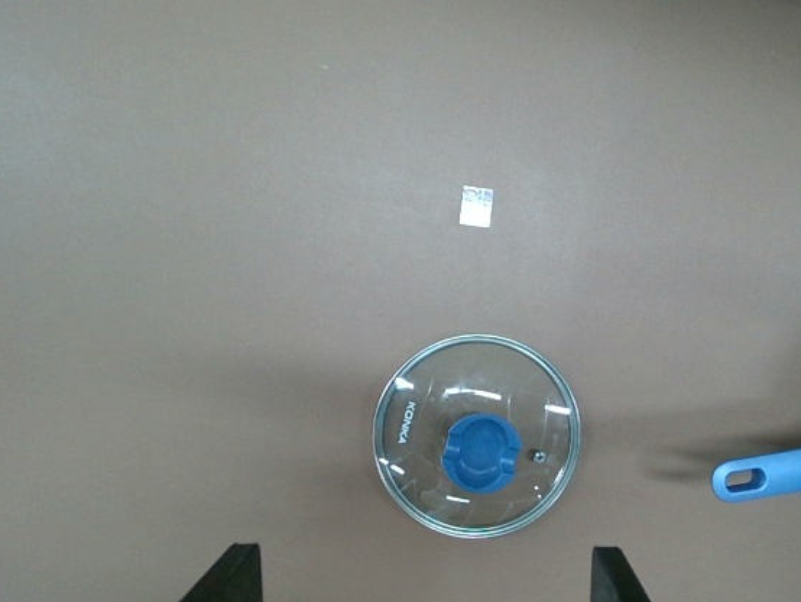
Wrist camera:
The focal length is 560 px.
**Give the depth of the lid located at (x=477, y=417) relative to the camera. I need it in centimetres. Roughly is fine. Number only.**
41

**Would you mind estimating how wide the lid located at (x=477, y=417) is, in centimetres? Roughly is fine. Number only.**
17

